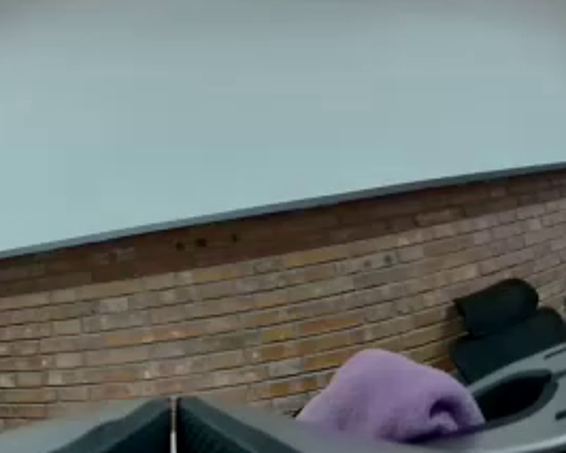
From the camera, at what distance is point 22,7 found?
106.3 cm

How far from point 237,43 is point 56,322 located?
125.3cm

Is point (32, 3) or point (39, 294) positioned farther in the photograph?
point (32, 3)

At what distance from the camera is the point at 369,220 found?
121.8 centimetres

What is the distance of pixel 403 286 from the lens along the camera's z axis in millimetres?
1169

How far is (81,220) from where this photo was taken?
86.7 cm

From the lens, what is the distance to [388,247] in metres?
1.200

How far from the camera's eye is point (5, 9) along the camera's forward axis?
1.046 meters

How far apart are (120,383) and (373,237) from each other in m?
1.015

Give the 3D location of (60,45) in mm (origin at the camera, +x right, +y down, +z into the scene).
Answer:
(-875, -805, 1032)

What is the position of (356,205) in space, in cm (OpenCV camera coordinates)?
(27.0, -7.8, 122.5)

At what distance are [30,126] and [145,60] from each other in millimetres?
514

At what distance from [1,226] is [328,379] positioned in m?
1.232

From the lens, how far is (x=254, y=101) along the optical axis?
109.8 centimetres

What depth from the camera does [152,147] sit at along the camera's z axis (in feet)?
3.213

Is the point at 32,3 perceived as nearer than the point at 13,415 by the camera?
No

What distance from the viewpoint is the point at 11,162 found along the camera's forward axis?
0.861 meters

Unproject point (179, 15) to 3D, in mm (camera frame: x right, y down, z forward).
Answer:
(-372, -894, 1165)

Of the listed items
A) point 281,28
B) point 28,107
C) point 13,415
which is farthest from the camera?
point 281,28

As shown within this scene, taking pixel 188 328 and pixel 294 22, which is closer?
pixel 188 328

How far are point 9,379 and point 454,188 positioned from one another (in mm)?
1872

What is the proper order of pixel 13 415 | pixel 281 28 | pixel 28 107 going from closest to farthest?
pixel 13 415 < pixel 28 107 < pixel 281 28

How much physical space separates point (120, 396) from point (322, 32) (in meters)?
1.565
